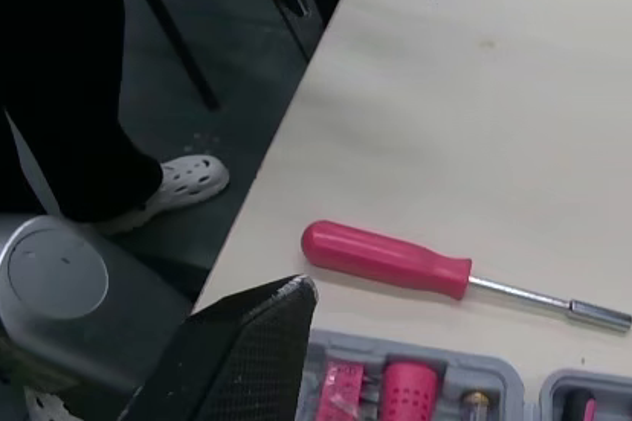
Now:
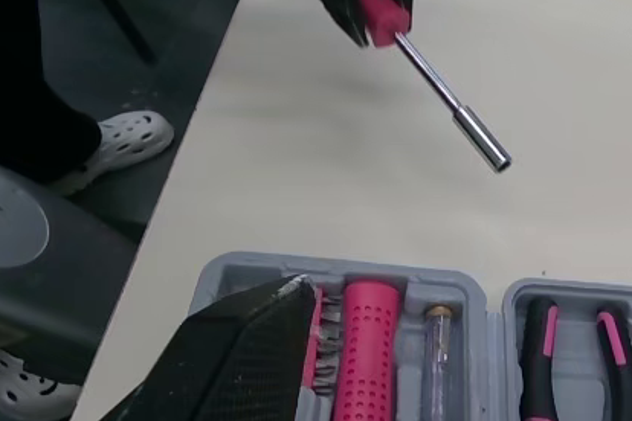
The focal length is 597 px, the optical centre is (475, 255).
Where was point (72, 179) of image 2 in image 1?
[131, 216]
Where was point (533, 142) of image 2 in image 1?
[578, 225]
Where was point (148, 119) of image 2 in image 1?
[207, 163]
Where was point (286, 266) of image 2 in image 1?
[330, 343]
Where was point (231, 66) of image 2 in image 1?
[292, 137]
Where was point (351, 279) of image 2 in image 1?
[392, 360]
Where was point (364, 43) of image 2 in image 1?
moved
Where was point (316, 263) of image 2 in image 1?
[360, 341]
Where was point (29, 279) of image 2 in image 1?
[86, 329]
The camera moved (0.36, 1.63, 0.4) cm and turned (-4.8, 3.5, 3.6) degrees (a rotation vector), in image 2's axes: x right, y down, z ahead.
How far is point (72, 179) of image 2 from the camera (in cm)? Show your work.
Match in image 1: (131, 216)
Lens distortion: small
Without the rotation = (131, 216) rotated by (4.8, -3.5, -3.6) degrees = (74, 187)
Shift in y = 187 - 179 = 8 px, too small to triangulate
Depth by eye ≈ 103.8 cm
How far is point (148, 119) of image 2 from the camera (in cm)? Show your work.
Match in image 1: (207, 163)
Lens distortion: small
Without the rotation = (207, 163) rotated by (4.8, -3.5, -3.6) degrees = (150, 126)
Shift in y = 126 - 119 = 7 px, too small to triangulate
Depth by eye ≈ 113.6 cm
